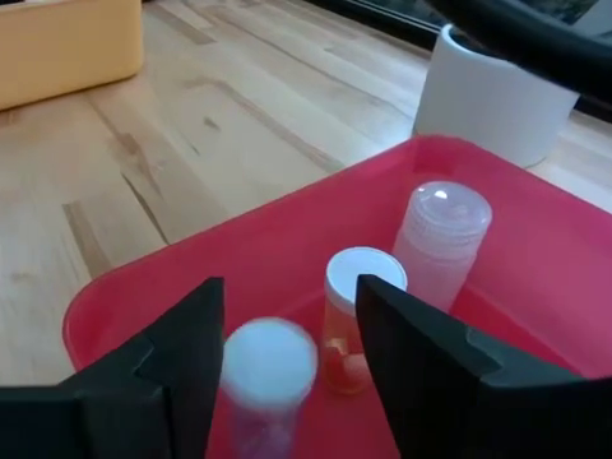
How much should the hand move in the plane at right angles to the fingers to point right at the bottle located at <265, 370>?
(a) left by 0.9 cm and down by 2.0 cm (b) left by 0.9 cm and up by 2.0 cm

(a)

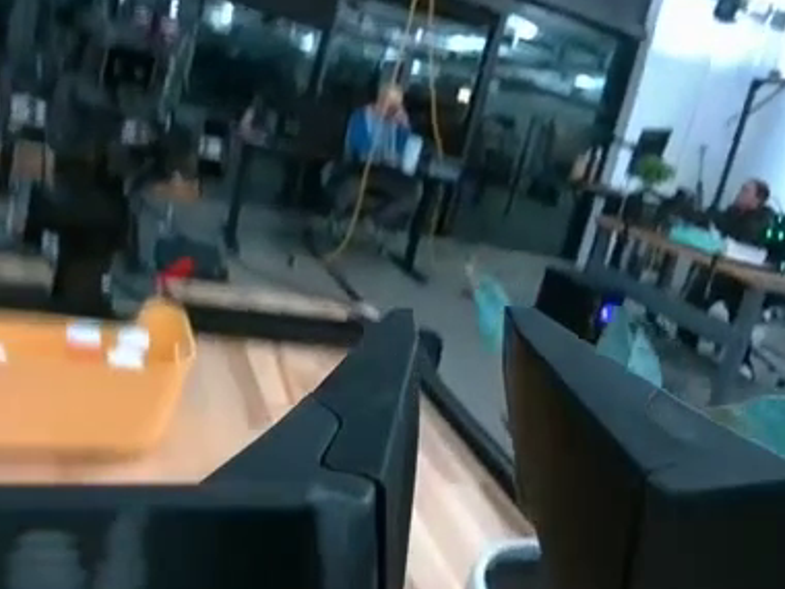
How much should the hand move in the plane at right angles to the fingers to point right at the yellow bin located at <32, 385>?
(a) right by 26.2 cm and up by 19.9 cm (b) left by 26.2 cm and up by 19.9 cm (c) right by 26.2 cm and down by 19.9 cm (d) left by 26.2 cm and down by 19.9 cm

(d)

